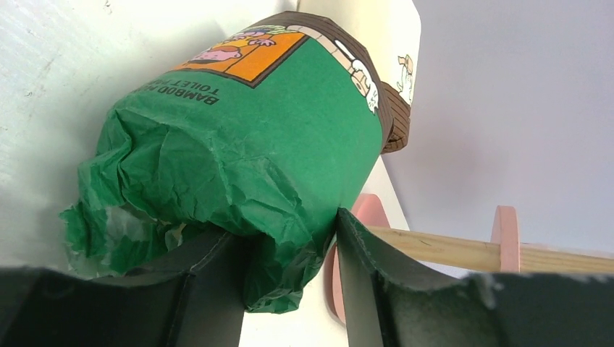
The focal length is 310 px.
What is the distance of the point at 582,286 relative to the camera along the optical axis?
32 mm

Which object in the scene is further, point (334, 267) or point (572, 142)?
point (572, 142)

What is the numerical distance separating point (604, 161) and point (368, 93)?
1.533 feet

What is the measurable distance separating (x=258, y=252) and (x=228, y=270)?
0.95 inches

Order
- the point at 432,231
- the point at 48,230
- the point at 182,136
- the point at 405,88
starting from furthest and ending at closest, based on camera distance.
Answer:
the point at 432,231, the point at 405,88, the point at 48,230, the point at 182,136

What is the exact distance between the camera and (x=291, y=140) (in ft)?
0.38

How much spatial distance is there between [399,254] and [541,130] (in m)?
0.44

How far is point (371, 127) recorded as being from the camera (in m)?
0.15

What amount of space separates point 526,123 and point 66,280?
50.0 cm

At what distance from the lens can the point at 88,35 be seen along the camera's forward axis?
0.14 metres

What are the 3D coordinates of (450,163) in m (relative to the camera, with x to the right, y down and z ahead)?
(0.254, -0.024, 0.548)

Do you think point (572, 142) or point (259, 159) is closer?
point (259, 159)

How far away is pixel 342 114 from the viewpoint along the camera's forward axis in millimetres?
138

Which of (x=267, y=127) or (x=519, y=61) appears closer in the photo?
(x=267, y=127)

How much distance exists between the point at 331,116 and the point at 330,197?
1.38 inches

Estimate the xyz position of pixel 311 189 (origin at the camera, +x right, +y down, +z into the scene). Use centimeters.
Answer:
(0.2, 0.5, 11.7)

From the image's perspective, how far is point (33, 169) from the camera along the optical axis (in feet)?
0.40

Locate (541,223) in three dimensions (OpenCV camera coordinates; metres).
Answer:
(0.474, 0.091, 0.621)

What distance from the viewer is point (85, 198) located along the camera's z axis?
4.47 inches

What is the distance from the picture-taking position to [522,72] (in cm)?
34.4

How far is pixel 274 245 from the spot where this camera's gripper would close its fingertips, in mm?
43

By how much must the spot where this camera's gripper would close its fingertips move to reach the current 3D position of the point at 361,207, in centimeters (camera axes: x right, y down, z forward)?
(7.7, 2.1, 25.0)

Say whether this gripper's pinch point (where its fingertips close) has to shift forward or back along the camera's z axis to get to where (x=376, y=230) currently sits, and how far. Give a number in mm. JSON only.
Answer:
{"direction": "forward", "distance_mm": 212}

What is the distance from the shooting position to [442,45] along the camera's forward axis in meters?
0.34

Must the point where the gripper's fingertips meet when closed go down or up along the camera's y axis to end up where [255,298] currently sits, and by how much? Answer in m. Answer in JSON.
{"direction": "down", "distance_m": 0.029}

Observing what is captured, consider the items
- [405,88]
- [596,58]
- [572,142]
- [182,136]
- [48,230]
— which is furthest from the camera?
[572,142]

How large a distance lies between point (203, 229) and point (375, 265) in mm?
64
